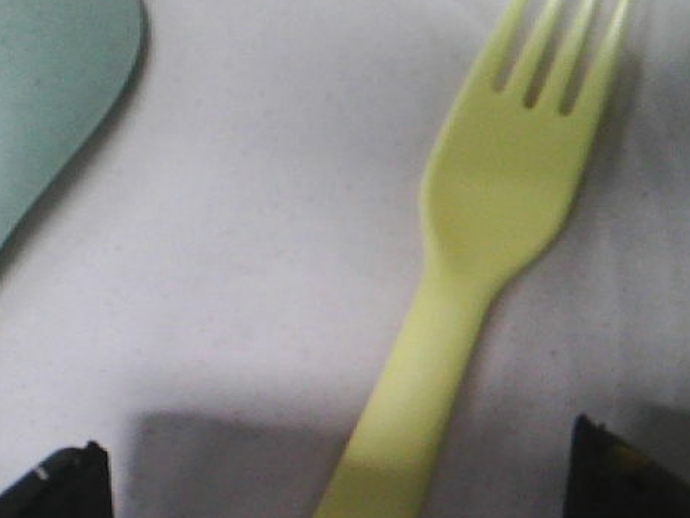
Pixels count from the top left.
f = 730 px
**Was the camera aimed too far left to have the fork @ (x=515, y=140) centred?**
yes

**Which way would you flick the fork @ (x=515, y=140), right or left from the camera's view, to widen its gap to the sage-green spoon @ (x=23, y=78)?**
right

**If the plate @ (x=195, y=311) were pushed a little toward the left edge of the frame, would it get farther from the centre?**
yes

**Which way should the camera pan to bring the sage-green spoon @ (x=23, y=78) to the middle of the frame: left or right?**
left

